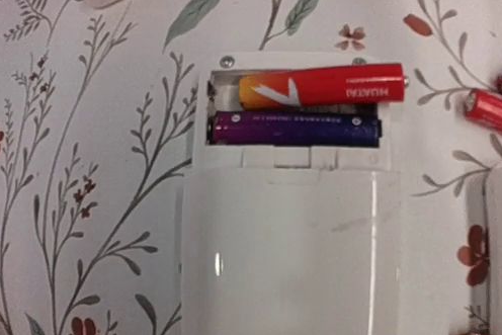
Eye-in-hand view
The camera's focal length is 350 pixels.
[request] please estimate depth for the red battery near (x=486, y=108)
[reply] 0.09 meters.
[request] Depth reading at the purple battery near (x=232, y=128)?
[reply] 0.09 meters.
